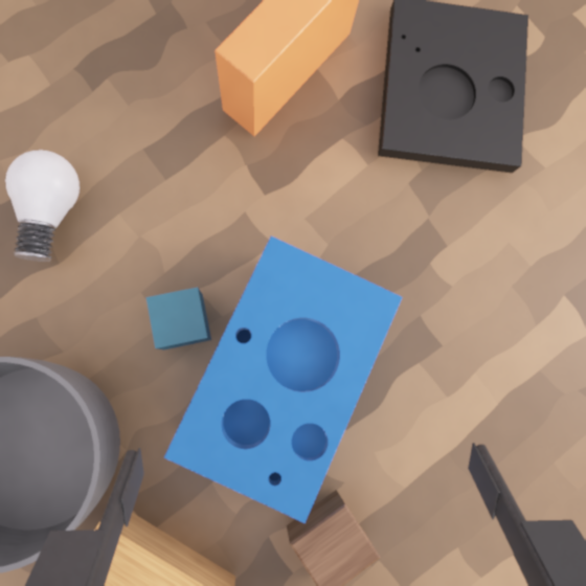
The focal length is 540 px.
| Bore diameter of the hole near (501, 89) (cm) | 2.3 |
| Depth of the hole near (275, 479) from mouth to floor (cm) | 1.5 |
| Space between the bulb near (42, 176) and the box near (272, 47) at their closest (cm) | 12.6 |
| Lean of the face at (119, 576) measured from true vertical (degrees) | 90 |
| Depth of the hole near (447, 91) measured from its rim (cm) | 0.5 |
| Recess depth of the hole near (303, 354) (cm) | 1.3 |
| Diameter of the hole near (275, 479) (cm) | 0.8 |
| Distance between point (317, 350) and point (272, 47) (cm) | 20.6 |
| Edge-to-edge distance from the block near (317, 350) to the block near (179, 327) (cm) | 1.3 |
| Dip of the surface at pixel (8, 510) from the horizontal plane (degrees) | 0 |
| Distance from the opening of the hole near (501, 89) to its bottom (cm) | 0.5 |
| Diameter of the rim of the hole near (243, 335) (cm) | 1.1 |
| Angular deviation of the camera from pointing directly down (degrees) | 9 |
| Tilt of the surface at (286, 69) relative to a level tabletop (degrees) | 90 |
